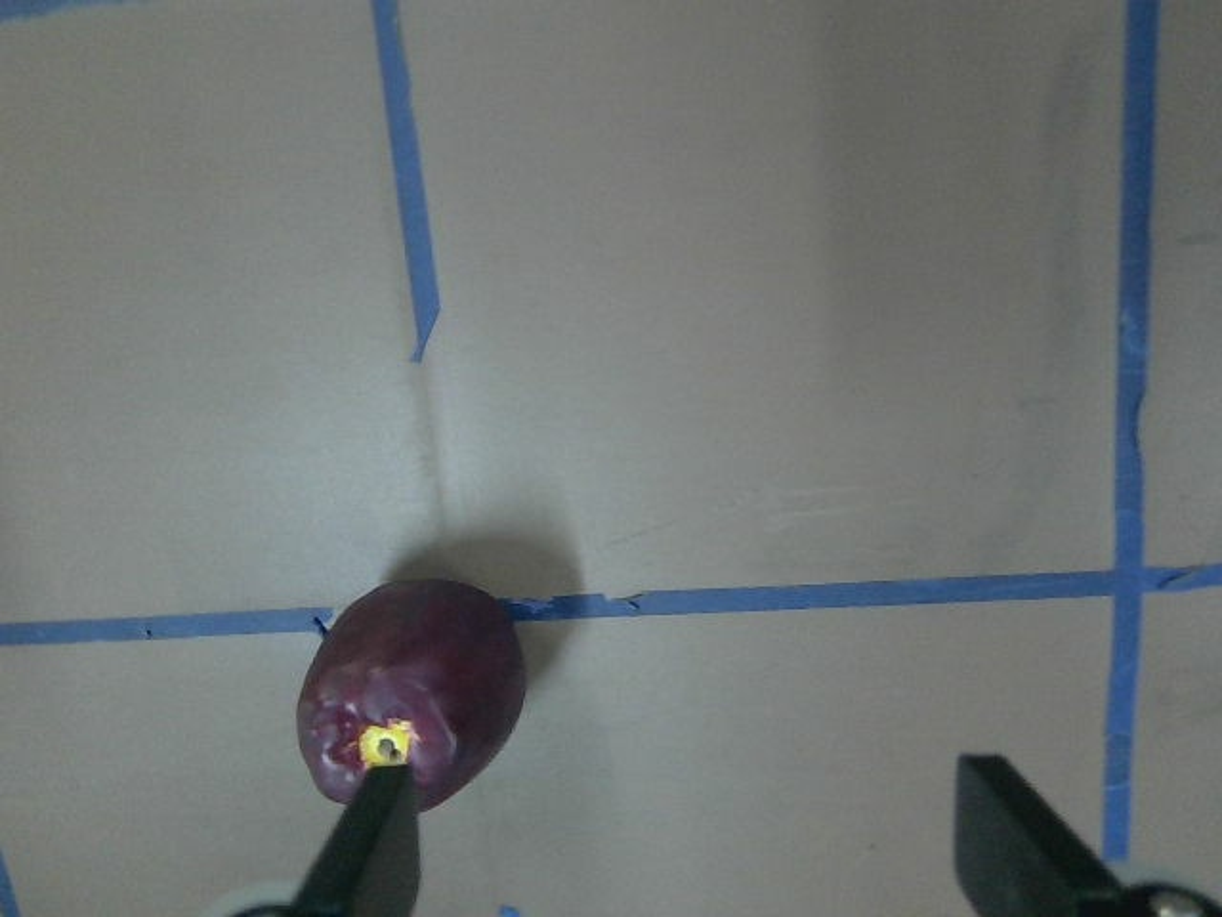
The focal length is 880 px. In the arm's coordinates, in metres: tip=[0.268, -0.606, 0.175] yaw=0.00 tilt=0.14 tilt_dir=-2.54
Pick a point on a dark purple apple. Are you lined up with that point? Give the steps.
Dark purple apple: pixel (417, 673)
Spot straight below the gripper: (702, 536)
Gap right in the picture: about -0.088 m
Gap up in the picture: about -0.028 m
Picture right, in the arm's axes = (cos(yaw), sin(yaw)) = (cos(0.00), sin(0.00)) = (1.000, 0.000)
Picture up, in the arm's axes = (-sin(yaw), cos(yaw)) = (0.000, 1.000)
Move = gap right * picture right + gap up * picture up = -0.088 * (1.000, 0.000) + (-0.028) * (0.000, 1.000) = (-0.088, -0.028) m
New position = tip + move = (0.268, -0.606) + (-0.088, -0.028) = (0.180, -0.634) m
Distance to move = sqrt((-0.088)^2 + (-0.028)^2) = 0.092 m
Lined up (within 0.02 m)? 0.092 >= 0.02, so no
